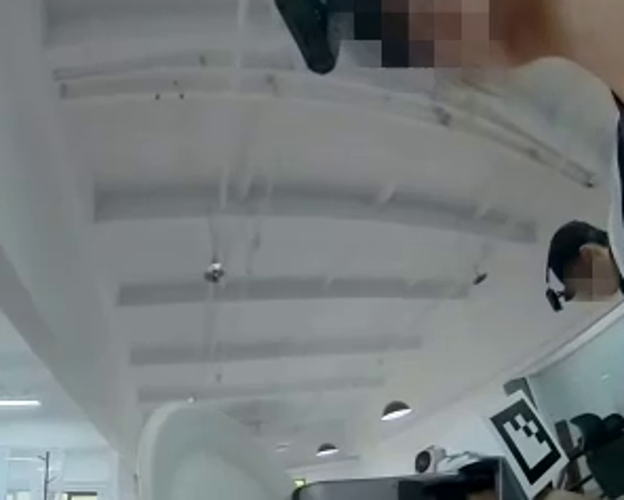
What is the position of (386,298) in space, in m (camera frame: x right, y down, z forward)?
(1.193, 0.724, 5.412)

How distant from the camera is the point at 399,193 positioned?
4023 millimetres

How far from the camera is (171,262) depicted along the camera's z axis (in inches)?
144.98

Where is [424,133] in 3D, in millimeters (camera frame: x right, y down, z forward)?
(1138, -1144, 3471)

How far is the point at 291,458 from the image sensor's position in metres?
6.834

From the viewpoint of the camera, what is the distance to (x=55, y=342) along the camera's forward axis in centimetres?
153.9

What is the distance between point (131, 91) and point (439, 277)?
17.035 feet

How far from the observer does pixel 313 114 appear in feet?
9.649

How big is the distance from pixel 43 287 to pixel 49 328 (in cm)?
26.1

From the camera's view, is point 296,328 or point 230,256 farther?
point 296,328

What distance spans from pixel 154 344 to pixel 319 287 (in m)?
2.828

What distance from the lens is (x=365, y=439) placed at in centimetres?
780.2

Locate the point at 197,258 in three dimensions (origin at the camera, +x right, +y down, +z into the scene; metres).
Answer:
(-1.350, 0.062, 3.788)

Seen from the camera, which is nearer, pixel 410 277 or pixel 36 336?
pixel 36 336

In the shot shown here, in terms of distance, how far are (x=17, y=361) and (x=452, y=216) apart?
23.654ft

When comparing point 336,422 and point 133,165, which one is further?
point 336,422

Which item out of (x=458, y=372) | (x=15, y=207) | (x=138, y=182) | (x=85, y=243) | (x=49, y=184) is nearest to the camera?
(x=15, y=207)

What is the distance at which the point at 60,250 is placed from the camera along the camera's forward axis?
1.752 meters

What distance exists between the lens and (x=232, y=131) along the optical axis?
9.104ft

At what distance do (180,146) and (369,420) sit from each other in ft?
25.483

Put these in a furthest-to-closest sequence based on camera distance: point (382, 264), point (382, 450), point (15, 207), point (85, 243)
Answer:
1. point (382, 450)
2. point (382, 264)
3. point (85, 243)
4. point (15, 207)

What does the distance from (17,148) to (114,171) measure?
138.0 centimetres

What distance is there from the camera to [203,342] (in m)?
5.144
